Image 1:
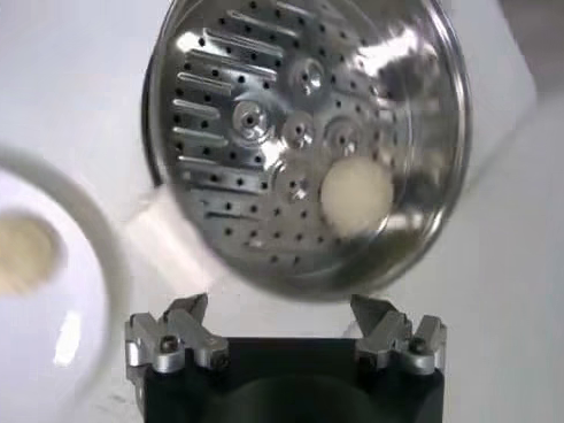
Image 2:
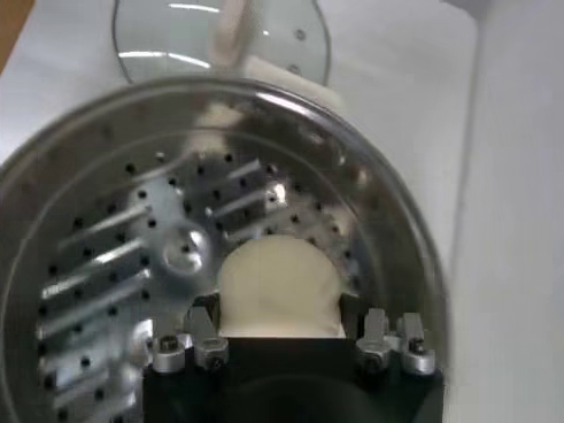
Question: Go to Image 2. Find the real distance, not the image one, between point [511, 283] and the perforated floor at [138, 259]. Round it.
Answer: 0.39 metres.

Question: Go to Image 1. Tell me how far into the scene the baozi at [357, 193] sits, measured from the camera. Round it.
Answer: 0.37 metres.

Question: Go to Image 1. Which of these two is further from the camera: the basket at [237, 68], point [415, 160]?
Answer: Point [415, 160].

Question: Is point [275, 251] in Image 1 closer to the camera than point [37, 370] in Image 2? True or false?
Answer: False.

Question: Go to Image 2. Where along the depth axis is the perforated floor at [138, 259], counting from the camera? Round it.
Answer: 0.27 metres.

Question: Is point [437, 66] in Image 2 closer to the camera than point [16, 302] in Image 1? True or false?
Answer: False.

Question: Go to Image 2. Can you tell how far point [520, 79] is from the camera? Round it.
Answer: 0.50 metres.

